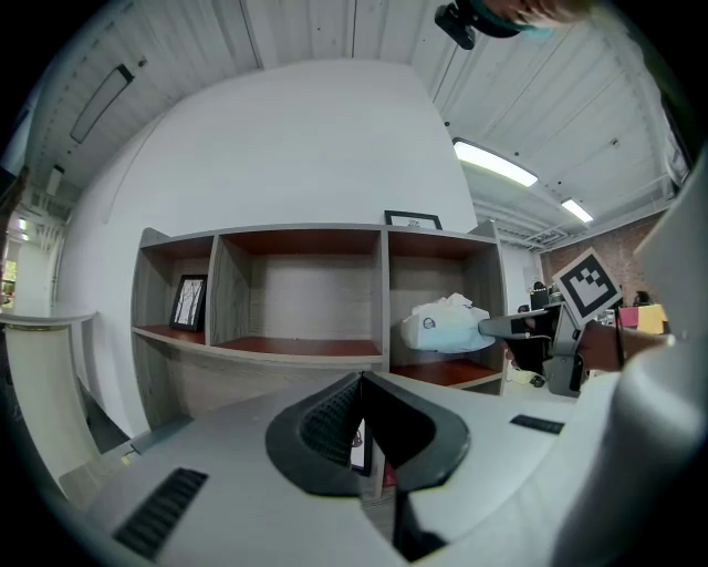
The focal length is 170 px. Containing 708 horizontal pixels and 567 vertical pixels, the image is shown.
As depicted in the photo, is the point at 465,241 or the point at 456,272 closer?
the point at 465,241

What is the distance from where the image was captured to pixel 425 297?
0.39 metres

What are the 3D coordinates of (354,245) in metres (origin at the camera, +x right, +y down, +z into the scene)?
(-0.004, -0.084, 0.332)

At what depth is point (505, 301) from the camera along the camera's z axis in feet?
0.88

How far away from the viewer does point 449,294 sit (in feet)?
1.30

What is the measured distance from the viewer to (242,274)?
13.16 inches

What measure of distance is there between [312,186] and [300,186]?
1.37 inches

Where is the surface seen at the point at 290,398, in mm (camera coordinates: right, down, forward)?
(-34, 57, 73)

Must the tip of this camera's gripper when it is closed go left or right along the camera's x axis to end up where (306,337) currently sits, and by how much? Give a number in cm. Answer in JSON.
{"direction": "left", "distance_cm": 12.1}

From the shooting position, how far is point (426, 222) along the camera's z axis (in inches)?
15.83

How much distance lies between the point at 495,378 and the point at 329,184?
604 millimetres

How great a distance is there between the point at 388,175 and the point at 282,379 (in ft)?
2.01

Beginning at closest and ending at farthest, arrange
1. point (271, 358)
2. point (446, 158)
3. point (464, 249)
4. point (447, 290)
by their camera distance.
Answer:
point (271, 358) < point (464, 249) < point (447, 290) < point (446, 158)

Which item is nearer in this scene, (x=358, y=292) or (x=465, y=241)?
(x=465, y=241)

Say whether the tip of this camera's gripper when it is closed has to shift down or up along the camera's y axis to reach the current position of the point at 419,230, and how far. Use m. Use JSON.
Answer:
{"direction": "up", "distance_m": 0.150}

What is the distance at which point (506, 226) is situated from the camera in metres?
2.61

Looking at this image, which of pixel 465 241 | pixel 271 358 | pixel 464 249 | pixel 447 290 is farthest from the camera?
pixel 447 290

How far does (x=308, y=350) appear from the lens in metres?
0.27

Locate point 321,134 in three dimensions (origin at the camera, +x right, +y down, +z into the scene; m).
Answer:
(-0.120, -0.518, 0.447)

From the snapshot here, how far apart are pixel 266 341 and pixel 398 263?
347mm

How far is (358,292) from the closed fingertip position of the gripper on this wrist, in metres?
0.28

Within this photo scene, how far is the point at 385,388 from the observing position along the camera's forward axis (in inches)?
3.25

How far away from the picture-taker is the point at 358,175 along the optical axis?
426 millimetres

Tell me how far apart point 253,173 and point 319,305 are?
462mm

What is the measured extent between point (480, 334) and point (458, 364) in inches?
6.29

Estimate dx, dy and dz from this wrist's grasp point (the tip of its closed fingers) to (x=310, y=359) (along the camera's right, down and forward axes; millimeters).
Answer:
(-77, 56, 124)

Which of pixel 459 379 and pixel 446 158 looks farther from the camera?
pixel 446 158
